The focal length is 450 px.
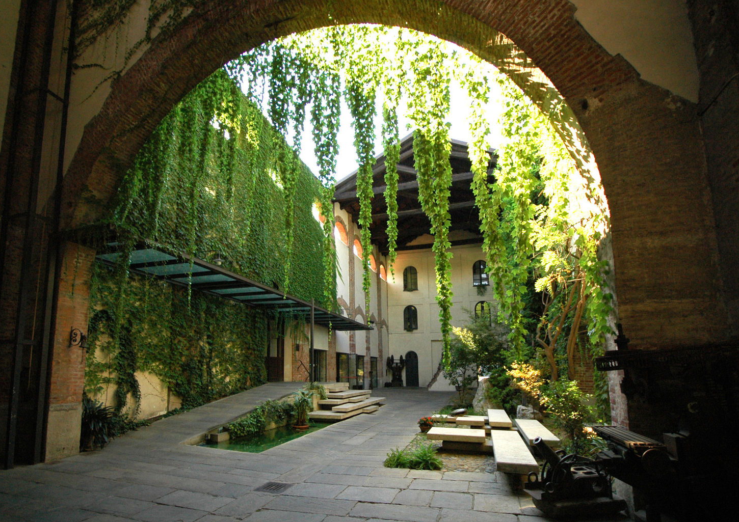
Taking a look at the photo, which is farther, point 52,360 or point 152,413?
point 152,413

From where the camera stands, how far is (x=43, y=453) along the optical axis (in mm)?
5730

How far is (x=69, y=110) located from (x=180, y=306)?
459cm

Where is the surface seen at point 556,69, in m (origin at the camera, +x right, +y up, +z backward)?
(1.67, 1.71, -4.03)

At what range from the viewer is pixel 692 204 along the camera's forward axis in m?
3.63

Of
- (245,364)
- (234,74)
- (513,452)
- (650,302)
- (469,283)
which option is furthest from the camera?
(469,283)

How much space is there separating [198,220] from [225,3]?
5939 millimetres

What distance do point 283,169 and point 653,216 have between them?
12.8 ft

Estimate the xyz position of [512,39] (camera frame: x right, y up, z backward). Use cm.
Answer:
(131, 203, -414)

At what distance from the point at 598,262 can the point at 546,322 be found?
260 inches

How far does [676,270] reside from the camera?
11.8ft

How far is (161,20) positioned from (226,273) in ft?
14.8

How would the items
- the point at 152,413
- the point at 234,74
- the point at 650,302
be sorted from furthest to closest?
the point at 152,413 > the point at 234,74 > the point at 650,302

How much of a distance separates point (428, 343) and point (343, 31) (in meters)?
21.4

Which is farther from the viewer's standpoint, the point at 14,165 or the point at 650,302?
the point at 14,165

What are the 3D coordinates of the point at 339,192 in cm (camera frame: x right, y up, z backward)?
(-131, 298, -1954)

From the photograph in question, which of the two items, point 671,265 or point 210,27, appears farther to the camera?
point 210,27

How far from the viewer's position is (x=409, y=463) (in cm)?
549

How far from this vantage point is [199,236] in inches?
398

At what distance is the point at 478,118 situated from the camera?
4.53 metres

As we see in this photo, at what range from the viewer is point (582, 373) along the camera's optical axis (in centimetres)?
1010

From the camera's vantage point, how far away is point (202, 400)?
33.5 ft

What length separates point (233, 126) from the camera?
20.5 feet
